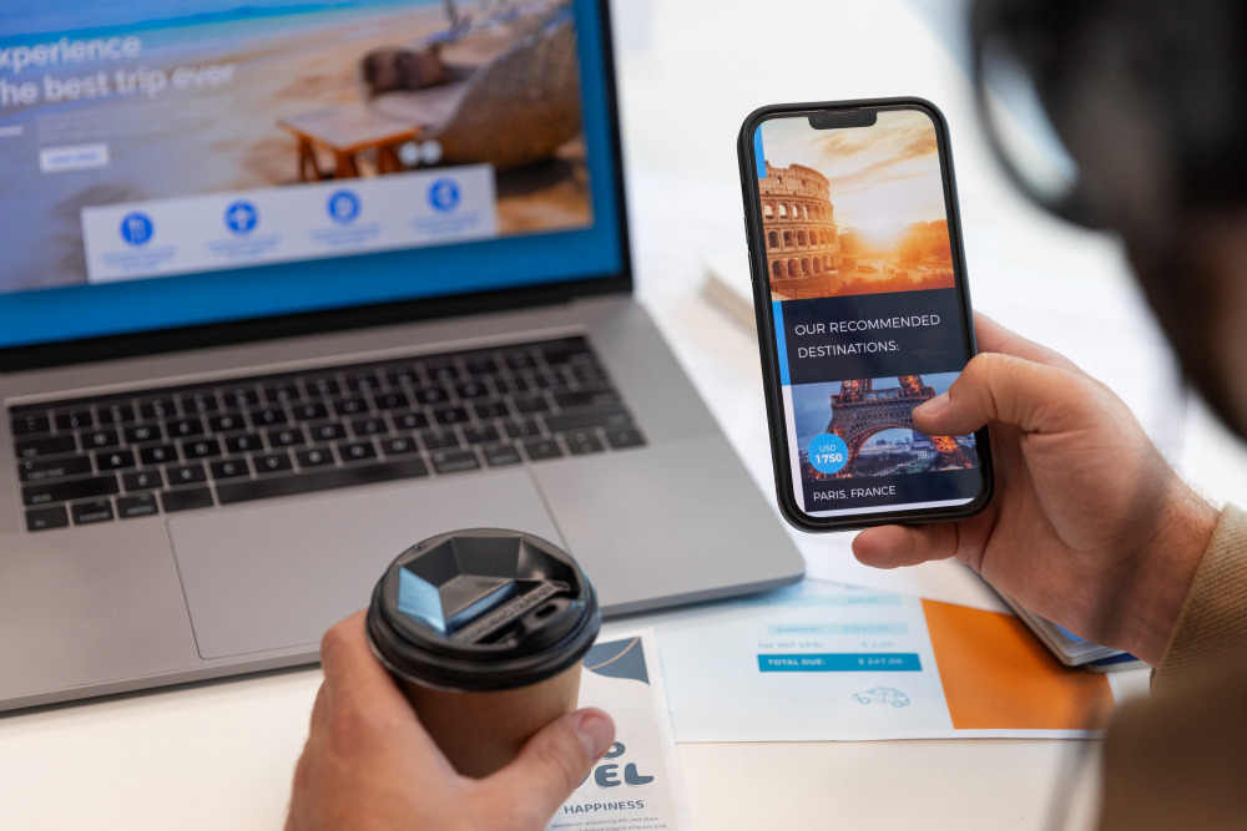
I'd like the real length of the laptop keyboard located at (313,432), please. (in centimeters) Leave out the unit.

27.8

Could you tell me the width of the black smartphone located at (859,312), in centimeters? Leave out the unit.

7.9

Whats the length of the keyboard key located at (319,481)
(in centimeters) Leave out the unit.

9.1

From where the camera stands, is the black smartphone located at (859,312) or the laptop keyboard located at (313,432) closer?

black smartphone

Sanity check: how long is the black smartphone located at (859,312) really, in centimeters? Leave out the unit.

15.9

